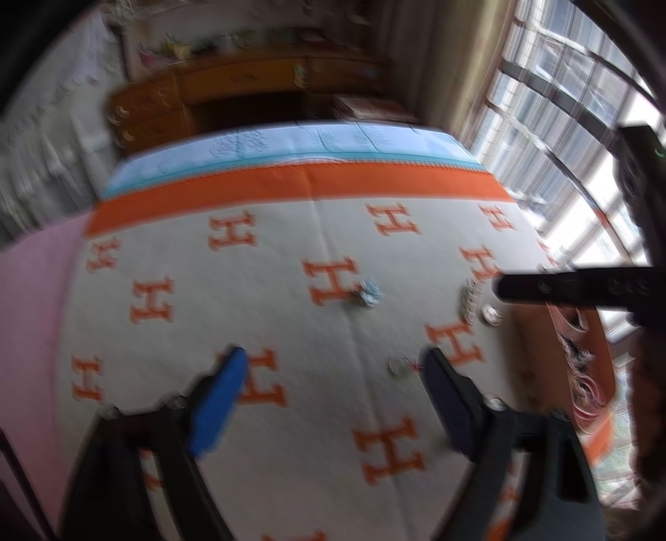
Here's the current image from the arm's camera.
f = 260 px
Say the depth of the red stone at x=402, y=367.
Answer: Roughly 188 mm.
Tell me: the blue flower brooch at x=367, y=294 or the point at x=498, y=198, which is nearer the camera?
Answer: The blue flower brooch at x=367, y=294, it seems.
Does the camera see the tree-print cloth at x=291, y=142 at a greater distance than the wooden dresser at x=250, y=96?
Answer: Nope
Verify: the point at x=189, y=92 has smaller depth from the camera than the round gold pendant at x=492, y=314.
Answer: Nope
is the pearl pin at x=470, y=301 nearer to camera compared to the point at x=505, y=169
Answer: Yep
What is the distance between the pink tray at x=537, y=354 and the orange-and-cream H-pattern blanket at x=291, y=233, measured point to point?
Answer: My estimate is 280 mm.
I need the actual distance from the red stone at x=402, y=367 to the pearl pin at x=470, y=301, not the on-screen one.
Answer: The distance is about 99 mm.
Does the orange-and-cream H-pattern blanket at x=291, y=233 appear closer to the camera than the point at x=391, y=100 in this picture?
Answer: Yep
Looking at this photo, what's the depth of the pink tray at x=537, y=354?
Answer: Depth: 187 mm.
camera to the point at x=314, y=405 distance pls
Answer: Depth: 169 mm.
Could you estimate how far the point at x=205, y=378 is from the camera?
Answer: 85 mm, roughly.
